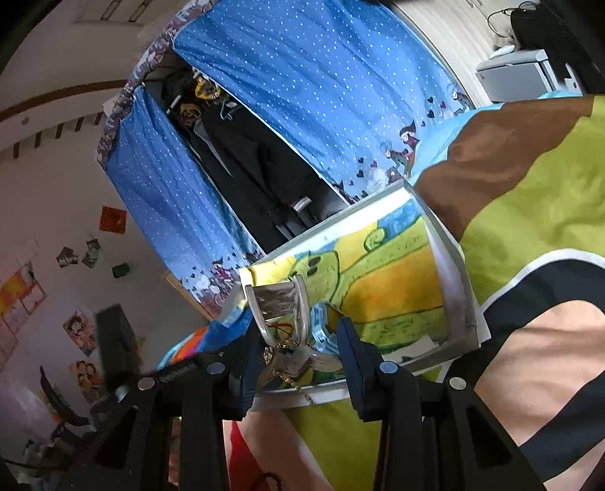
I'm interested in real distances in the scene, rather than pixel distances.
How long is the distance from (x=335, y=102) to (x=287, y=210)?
50.5cm

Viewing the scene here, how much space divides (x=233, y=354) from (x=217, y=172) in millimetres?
990

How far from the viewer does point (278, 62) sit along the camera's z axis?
0.68 metres

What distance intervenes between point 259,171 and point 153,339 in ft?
6.33

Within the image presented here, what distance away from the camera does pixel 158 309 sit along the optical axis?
2.00 metres

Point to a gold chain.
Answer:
[291,344]

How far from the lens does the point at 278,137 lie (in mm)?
900

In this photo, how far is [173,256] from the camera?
1215 mm

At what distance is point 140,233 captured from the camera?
7.292 ft

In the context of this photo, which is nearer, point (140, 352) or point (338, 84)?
point (338, 84)

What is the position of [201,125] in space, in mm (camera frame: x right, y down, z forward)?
(-429, -525, 863)

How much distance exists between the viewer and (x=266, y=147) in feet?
2.96

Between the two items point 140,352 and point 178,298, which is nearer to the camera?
point 140,352

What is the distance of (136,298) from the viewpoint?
6.148ft

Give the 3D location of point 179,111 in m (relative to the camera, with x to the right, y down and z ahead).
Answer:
(-0.560, -0.631, 0.866)

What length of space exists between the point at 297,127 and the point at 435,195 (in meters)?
0.64

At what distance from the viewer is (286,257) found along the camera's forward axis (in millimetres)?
414

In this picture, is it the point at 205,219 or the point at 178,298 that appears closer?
the point at 205,219
